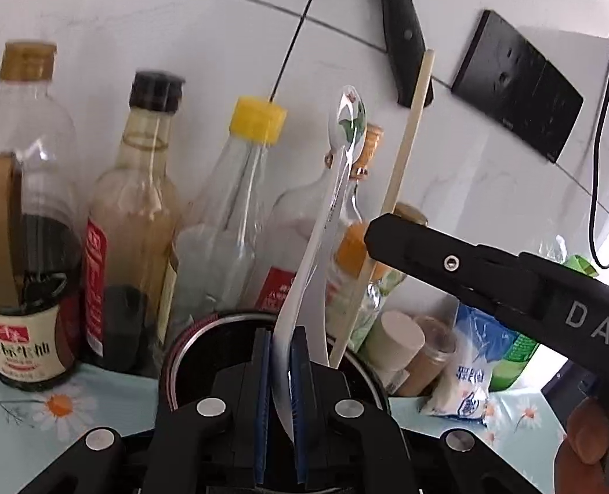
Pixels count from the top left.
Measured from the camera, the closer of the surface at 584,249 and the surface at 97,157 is the surface at 97,157.
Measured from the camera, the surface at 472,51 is 9.7in away.
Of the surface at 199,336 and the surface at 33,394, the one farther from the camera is the surface at 33,394.
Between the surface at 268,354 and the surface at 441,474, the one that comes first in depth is the surface at 441,474.
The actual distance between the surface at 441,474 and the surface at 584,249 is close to 21.6in.
